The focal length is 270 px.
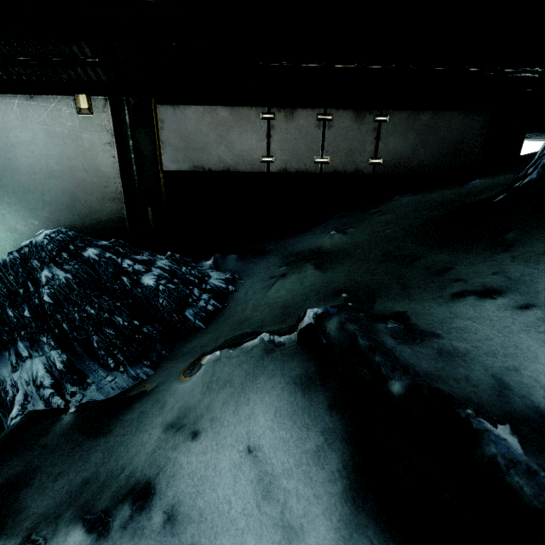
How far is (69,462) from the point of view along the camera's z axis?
110 centimetres

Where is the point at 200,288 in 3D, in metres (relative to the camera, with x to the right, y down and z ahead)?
(-0.57, 0.12, 2.15)

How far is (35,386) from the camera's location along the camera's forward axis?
171cm

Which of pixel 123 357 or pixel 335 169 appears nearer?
pixel 123 357

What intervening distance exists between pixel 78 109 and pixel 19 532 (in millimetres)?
3010

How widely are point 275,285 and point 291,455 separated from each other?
1.20 m

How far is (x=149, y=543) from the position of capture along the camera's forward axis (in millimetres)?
814

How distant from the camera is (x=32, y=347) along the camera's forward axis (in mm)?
1863

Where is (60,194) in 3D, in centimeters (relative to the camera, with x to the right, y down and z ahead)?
(-215, -79, 275)

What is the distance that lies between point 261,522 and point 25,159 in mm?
3506

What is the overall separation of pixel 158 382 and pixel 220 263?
3.94 feet

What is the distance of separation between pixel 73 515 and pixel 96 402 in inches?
20.3

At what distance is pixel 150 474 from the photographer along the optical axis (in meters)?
0.98

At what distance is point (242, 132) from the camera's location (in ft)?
8.49

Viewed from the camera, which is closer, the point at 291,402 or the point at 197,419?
the point at 291,402

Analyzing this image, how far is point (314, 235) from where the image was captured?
2.78 metres

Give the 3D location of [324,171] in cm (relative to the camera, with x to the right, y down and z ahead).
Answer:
(52, -100, 271)

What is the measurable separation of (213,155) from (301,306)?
6.06ft

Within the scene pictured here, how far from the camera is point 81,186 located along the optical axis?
8.96ft

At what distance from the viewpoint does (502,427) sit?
1.94 ft

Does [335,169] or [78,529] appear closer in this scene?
[78,529]

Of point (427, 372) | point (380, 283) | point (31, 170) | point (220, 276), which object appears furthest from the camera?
point (31, 170)

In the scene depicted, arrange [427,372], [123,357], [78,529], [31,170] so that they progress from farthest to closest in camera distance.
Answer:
[31,170], [123,357], [78,529], [427,372]
